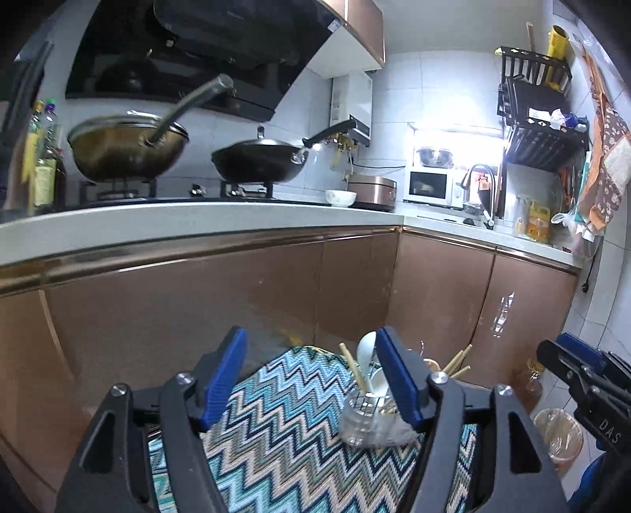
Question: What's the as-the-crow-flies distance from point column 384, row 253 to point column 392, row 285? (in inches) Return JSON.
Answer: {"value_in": 9.6}

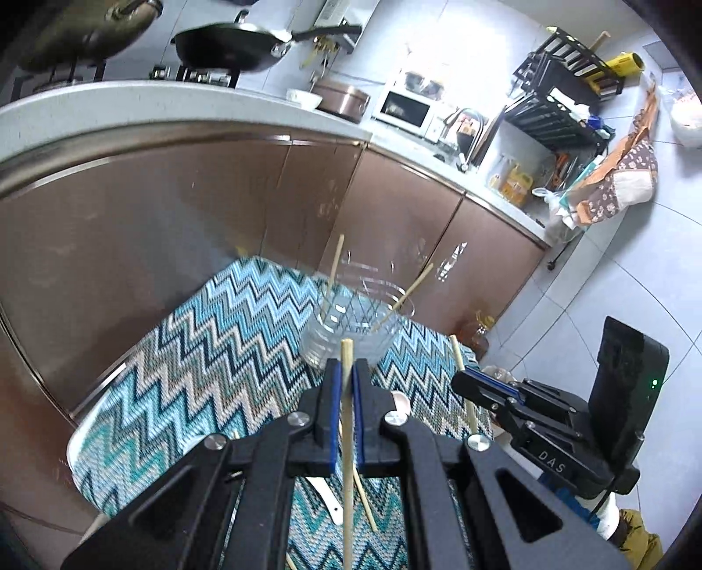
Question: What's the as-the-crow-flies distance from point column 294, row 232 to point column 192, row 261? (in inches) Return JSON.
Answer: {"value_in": 16.9}

